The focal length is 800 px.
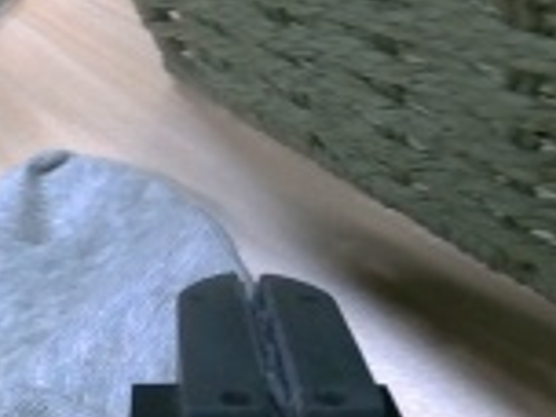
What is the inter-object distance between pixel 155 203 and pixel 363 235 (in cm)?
5.0

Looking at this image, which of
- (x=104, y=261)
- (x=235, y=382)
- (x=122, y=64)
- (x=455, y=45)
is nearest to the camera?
(x=235, y=382)

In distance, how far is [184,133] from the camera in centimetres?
21.2

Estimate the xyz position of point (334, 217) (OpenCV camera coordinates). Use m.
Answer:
(0.012, 0.002, 0.181)

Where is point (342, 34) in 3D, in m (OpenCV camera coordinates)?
(0.011, -0.030, 0.145)

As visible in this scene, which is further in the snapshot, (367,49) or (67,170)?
(67,170)

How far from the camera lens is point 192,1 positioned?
182 mm

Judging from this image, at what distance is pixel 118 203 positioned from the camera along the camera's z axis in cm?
19.0

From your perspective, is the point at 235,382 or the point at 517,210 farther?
the point at 517,210

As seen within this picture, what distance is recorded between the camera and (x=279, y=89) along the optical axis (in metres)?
0.181

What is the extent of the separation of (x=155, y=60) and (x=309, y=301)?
0.491 feet

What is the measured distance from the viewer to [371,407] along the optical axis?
76 millimetres

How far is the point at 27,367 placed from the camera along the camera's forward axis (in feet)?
0.543

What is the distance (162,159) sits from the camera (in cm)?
20.9

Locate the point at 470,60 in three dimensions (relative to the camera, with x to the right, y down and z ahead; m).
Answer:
(0.028, -0.022, 0.125)

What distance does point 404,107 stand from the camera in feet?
0.482

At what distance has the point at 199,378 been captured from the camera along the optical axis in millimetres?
80

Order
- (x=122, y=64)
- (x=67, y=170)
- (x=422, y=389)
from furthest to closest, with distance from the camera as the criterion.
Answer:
(x=122, y=64) → (x=67, y=170) → (x=422, y=389)

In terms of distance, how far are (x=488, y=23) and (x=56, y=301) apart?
109 millimetres

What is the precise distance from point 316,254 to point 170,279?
0.033 meters

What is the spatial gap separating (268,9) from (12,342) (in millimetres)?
90

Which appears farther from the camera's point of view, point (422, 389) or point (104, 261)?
point (104, 261)
